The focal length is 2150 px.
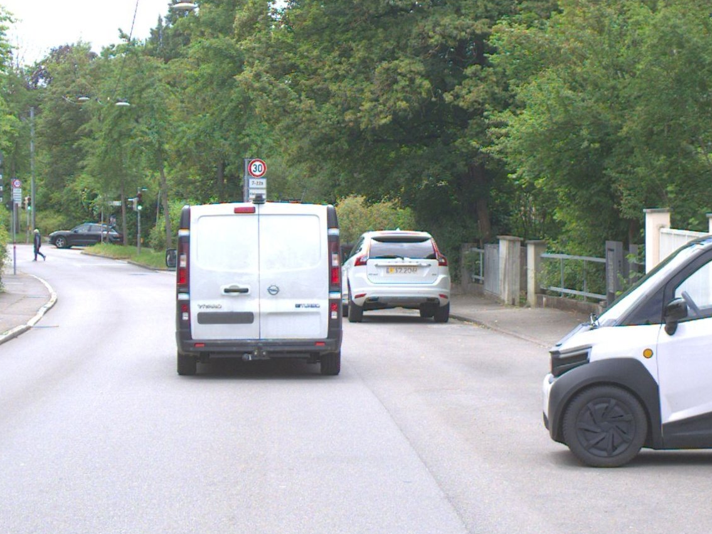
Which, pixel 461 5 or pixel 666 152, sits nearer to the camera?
pixel 666 152

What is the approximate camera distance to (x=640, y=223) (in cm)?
3756

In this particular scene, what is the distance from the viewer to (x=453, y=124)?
5257 centimetres

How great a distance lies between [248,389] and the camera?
21.9 metres

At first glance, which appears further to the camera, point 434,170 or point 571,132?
point 434,170

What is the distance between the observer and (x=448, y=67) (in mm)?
49277

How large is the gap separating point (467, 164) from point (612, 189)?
14.1 metres

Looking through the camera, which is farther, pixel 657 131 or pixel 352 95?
pixel 352 95

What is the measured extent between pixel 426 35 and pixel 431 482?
1454 inches

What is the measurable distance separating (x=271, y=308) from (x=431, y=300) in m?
16.1

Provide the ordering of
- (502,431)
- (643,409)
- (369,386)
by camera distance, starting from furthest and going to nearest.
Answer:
1. (369,386)
2. (502,431)
3. (643,409)

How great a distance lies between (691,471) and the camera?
47.4 feet

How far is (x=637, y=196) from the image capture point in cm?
3752

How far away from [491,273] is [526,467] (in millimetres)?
37410

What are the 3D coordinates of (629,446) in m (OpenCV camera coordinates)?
(1.81, 1.18, 14.27)

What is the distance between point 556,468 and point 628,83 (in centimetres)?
2109

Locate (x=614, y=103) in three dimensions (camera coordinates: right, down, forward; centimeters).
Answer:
(415, -260, 3472)

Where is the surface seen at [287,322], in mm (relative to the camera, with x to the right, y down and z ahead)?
(-732, 596, 22973)

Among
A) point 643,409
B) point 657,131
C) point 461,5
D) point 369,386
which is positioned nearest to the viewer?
point 643,409

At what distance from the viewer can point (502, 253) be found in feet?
168

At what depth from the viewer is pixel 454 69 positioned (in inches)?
1964

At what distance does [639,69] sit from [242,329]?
1622cm

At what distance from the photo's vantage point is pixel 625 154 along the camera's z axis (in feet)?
123
